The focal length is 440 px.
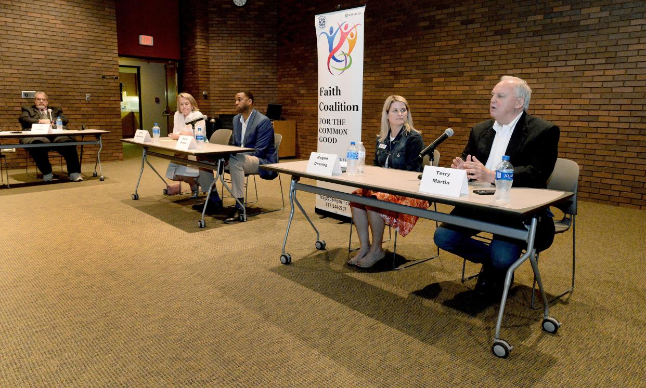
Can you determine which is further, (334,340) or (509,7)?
(509,7)

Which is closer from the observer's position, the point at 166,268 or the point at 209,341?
the point at 209,341

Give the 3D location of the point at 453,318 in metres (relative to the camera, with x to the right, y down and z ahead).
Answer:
(0.72, 0.69, 2.42)

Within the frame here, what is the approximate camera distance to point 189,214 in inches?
179

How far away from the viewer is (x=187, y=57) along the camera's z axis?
9.52 metres

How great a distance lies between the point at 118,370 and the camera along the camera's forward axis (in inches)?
74.9

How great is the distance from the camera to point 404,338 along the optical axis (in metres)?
2.18

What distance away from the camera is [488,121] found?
2699 millimetres

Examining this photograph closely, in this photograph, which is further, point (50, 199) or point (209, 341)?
point (50, 199)

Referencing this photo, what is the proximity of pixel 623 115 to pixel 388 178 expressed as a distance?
413cm

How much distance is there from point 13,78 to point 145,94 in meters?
4.06

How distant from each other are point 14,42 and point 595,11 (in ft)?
27.8

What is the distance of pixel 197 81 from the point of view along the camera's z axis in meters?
9.29

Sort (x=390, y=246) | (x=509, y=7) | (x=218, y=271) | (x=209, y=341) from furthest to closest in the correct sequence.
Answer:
(x=509, y=7) > (x=390, y=246) > (x=218, y=271) > (x=209, y=341)

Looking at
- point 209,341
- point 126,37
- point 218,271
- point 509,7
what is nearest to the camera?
point 209,341

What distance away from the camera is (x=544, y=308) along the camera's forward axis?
7.54ft

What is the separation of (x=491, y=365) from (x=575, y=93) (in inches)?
184

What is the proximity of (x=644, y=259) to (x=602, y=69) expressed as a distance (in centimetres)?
281

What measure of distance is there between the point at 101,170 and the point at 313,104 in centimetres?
414

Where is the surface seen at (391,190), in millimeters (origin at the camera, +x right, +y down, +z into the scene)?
(355, -19, 2254)

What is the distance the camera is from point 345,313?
96.6 inches

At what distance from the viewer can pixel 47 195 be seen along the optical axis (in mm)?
5312

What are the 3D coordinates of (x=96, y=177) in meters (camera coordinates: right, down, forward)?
(-3.44, -0.25, 6.63)
